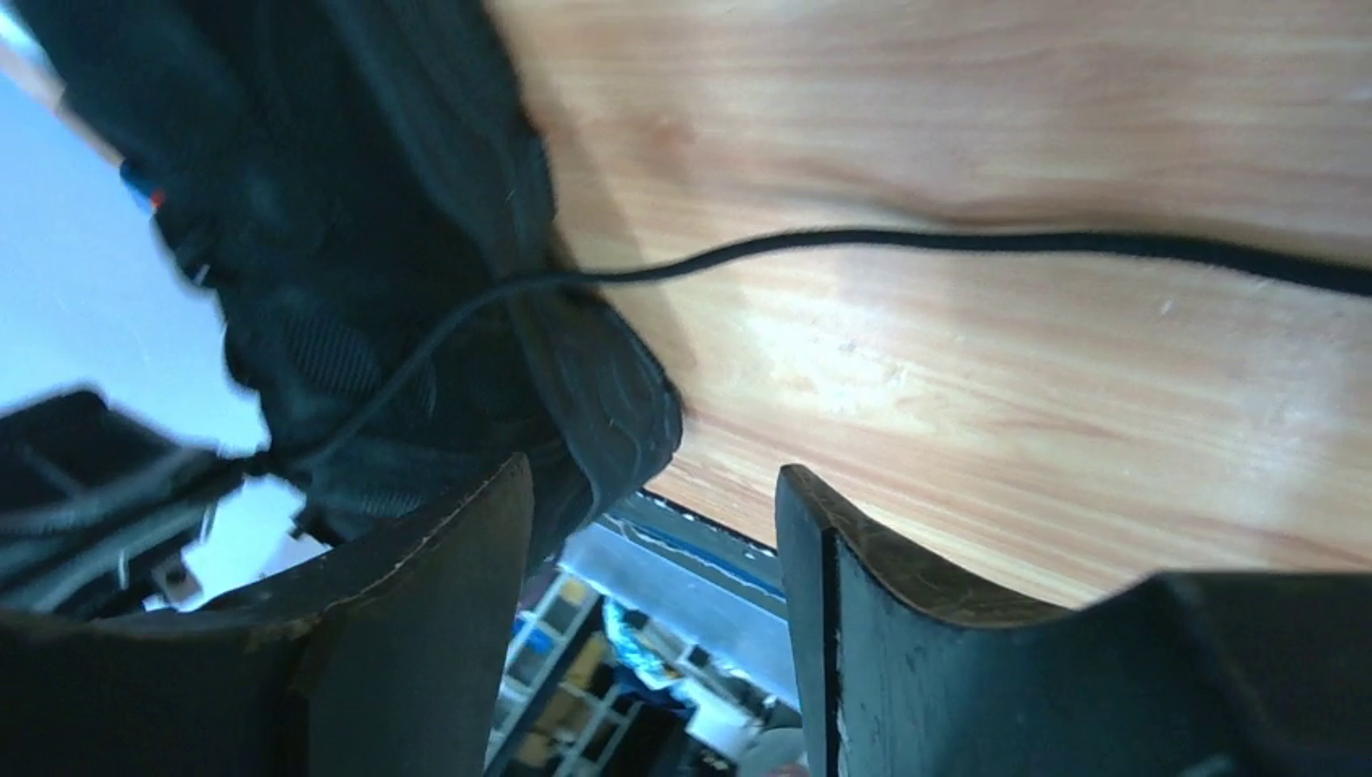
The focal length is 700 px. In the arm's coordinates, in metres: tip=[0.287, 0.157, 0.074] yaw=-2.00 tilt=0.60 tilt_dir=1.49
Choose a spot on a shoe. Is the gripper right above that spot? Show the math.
Shoe: at (316, 120)
Spot straight below the gripper: (790, 272)
Gap right in the image ≈ -0.092 m
Gap up in the image ≈ 0.040 m
Image right, in the arm's axes = (cos(yaw), sin(yaw)) = (cos(-2.00), sin(-2.00)) = (-0.416, -0.909)
Image up, in the arm's axes = (-sin(yaw), cos(yaw)) = (0.909, -0.416)
Move = gap right × image right + gap up × image up = -0.092 × (-0.416, -0.909) + 0.040 × (0.909, -0.416) = (0.075, 0.067) m
Target = tip + move = (0.287, 0.157) + (0.075, 0.067) = (0.362, 0.224) m
Distance to move = √(0.075² + 0.067²) = 0.101 m
Lined up (within 0.02 m)? 0.101 ≥ 0.02, so no
